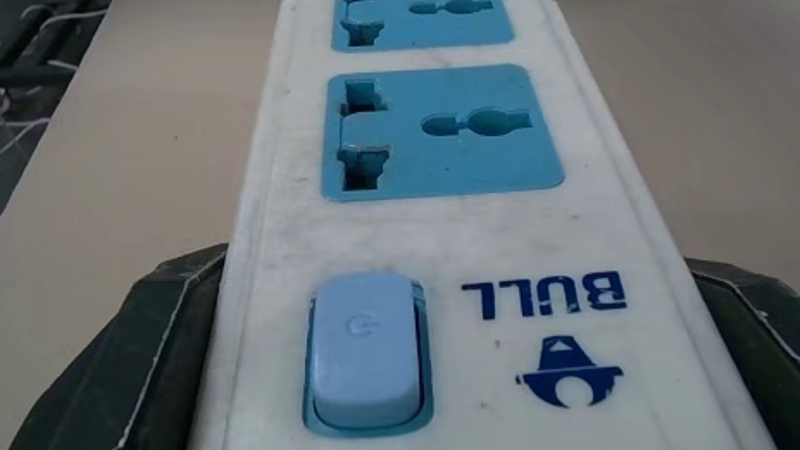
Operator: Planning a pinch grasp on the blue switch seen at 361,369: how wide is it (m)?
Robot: 0.01m
